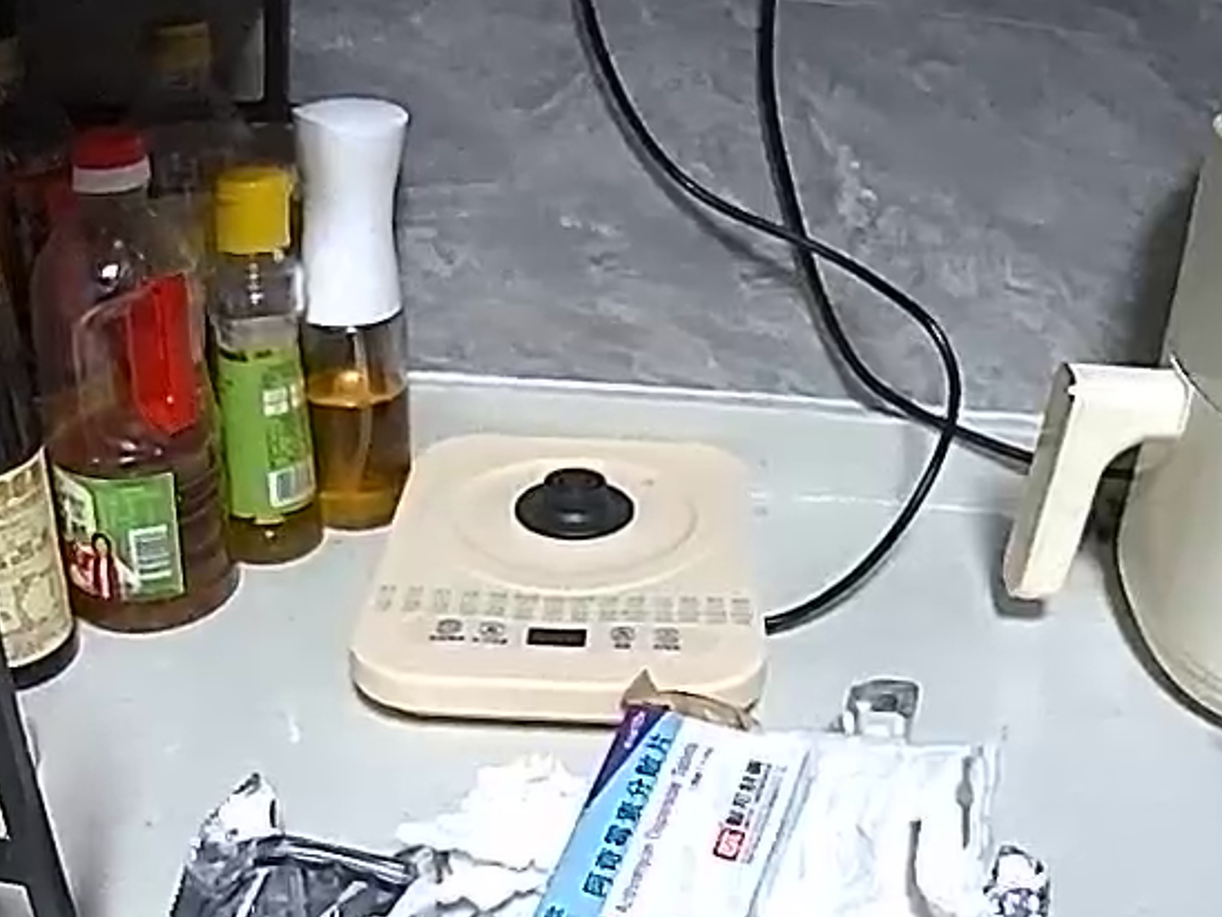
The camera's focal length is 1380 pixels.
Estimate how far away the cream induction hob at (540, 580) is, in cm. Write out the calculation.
Actual size ≈ 16.9 cm
Opposite edges: (373, 580), (757, 580)
Size in the image = 757 − 373 = 384 px
Depth = focal length × actual size ÷ size in the image = 1380 × 16.9 ÷ 384 = 60.7 cm
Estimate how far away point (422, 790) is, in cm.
49.9
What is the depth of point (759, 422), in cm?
72.2
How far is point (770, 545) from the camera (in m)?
0.683
